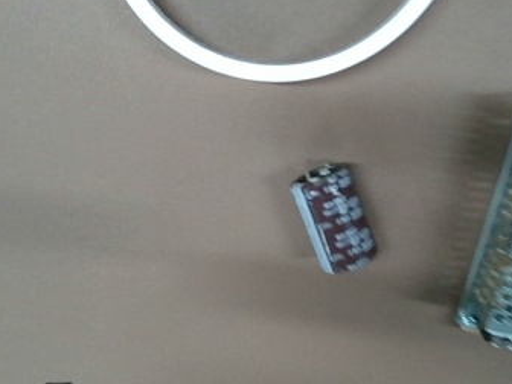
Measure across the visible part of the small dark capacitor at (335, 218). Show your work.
Actual size ≈ 2.9 cm
Endpoints: (306, 228), (364, 209)
Size in the image = √((364 - 306)² + (228 - 209)²) = 61 px
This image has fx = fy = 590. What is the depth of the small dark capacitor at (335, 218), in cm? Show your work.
Distance = focal length · actual size / size in the image = 590 · 2.9 / 61 = 28.0 cm
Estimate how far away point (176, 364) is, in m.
0.329
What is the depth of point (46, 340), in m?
0.329
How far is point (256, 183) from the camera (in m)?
0.299
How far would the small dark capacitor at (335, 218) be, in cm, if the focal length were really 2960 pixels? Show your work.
Distance = focal length · actual size / size in the image = 2960 · 2.9 / 61 = 140.7 cm
